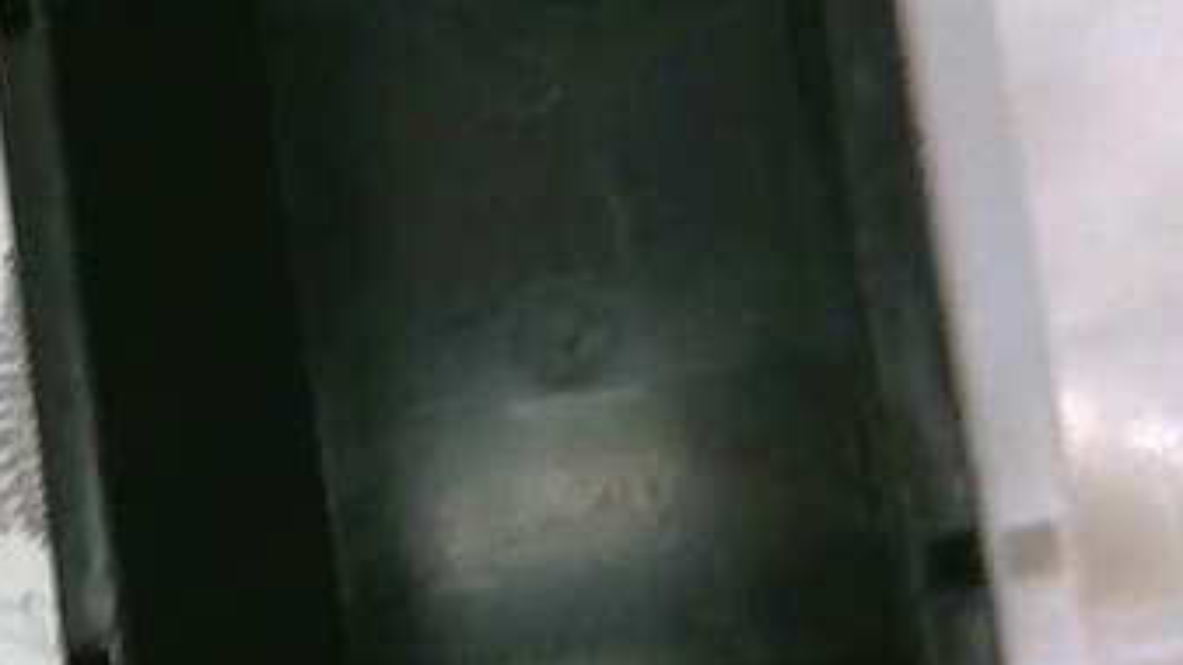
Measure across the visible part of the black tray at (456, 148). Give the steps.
True size ≈ 11.7 cm
Edges: (28, 305), (913, 171)
Size in pixels = √((913 − 28)² + (305 − 171)²) = 895 px
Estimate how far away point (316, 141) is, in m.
0.25
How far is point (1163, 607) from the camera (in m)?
0.23
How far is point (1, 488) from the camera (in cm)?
26.5
